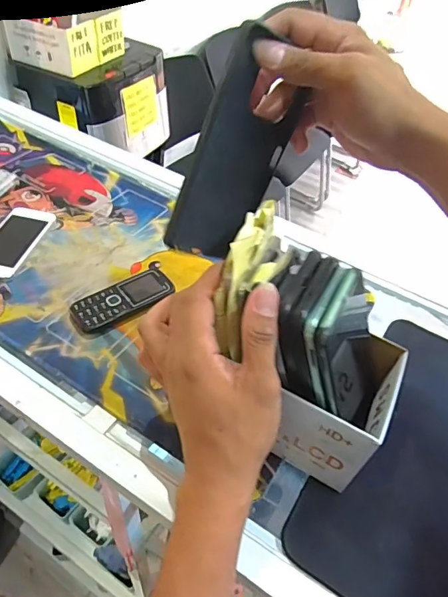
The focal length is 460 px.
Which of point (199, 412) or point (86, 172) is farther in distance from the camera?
point (86, 172)

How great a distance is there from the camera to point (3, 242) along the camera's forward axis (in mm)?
551

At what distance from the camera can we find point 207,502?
0.962ft

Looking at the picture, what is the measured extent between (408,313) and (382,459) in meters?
0.24

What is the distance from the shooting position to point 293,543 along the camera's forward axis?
353 millimetres

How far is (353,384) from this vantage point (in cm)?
39.2

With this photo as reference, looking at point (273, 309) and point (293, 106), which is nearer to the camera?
point (273, 309)

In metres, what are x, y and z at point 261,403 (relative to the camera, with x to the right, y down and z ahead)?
(0.024, 0.068, 0.296)

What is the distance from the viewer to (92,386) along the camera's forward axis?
0.43 meters

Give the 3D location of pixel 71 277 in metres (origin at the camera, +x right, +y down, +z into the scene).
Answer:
(-0.177, -0.024, 0.528)

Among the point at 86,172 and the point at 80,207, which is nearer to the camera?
the point at 80,207

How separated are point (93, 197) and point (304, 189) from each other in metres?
2.01

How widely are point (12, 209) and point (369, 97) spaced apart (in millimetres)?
482

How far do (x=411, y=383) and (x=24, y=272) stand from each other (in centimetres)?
44.0

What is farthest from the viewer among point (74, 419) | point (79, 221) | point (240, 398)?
point (79, 221)

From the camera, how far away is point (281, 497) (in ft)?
1.24

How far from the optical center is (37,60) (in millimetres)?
1019

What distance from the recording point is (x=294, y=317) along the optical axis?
302mm

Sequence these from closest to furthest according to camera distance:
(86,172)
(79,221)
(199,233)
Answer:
(199,233) → (79,221) → (86,172)

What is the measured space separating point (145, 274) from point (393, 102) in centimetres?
32.0

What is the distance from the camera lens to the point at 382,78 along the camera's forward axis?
295 millimetres

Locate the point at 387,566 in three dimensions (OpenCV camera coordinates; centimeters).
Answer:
(12.4, 20.4, 34.6)

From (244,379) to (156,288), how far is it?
244 millimetres
